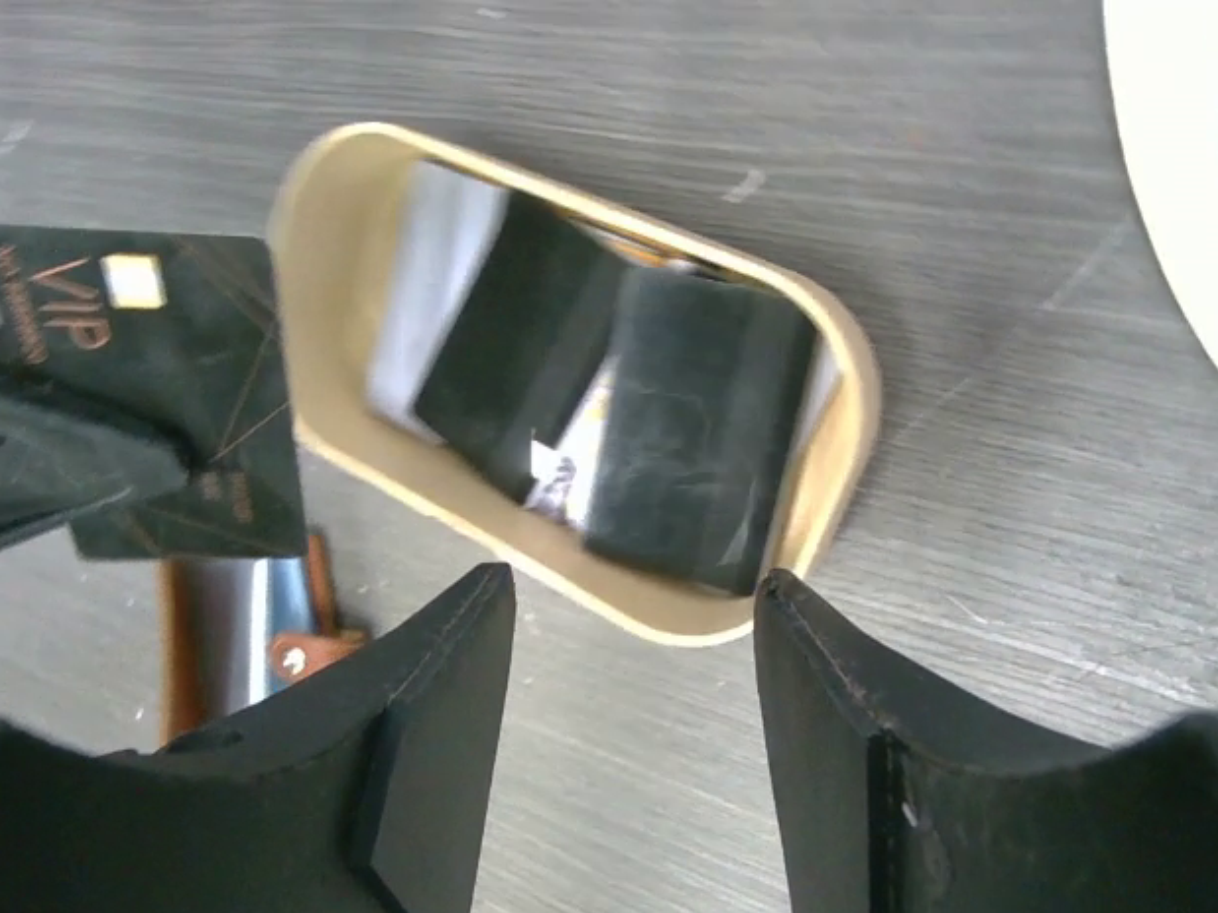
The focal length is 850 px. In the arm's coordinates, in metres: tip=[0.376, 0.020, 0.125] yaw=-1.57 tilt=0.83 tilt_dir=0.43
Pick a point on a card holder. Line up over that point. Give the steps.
Card holder: at (715, 343)
Going straight down, the gripper lands at: (772, 504)
Offset right in the image ≈ -0.014 m
Offset up in the image ≈ 0.043 m
Image right, in the arm's axes = (cos(yaw), sin(yaw)) = (cos(-1.57), sin(-1.57)) = (0.001, -1.000)
Image up, in the arm's axes = (-sin(yaw), cos(yaw)) = (1.000, 0.001)
Move = offset right * image right + offset up * image up = -0.014 * (0.001, -1.000) + 0.043 * (1.000, 0.001) = (0.043, 0.014) m
New position = tip + move = (0.376, 0.020) + (0.043, 0.014) = (0.419, 0.034) m
Distance to move = sqrt(0.043^2 + 0.014^2) = 0.045 m
Lined up already (within 0.02 m)? 0.045 >= 0.02, so no
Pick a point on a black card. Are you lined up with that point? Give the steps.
Black card: at (136, 309)
Going straight down, the gripper lands at: (772, 504)
Offset right in the image ≈ -0.102 m
Offset up in the image ≈ 0.049 m
Image right, in the arm's axes = (cos(yaw), sin(yaw)) = (cos(-1.57), sin(-1.57)) = (0.001, -1.000)
Image up, in the arm's axes = (-sin(yaw), cos(yaw)) = (1.000, 0.001)
Move = offset right * image right + offset up * image up = -0.102 * (0.001, -1.000) + 0.049 * (1.000, 0.001) = (0.049, 0.102) m
New position = tip + move = (0.376, 0.020) + (0.049, 0.102) = (0.425, 0.122) m
Distance to move = sqrt(0.049^2 + 0.102^2) = 0.113 m
Lined up (within 0.02 m)? 0.113 >= 0.02, so no
